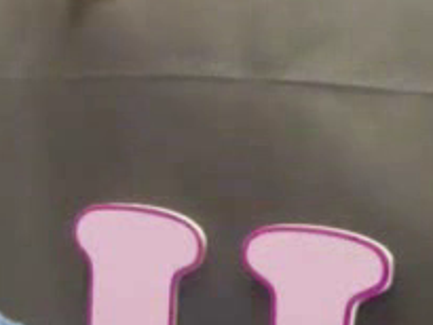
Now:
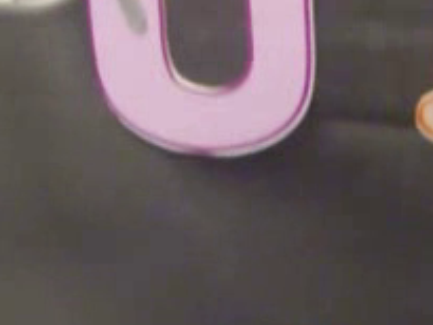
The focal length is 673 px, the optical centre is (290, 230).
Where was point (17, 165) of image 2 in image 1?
out of view
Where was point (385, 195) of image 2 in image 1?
out of view
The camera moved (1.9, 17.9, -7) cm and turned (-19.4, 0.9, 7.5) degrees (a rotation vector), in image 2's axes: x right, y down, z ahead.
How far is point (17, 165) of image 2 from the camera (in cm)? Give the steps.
Same point in image 1: out of view, so can't triangulate
Depth ≈ 72.4 cm
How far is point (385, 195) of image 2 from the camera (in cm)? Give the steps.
Same point in image 1: out of view, so can't triangulate
Depth ≈ 60.9 cm
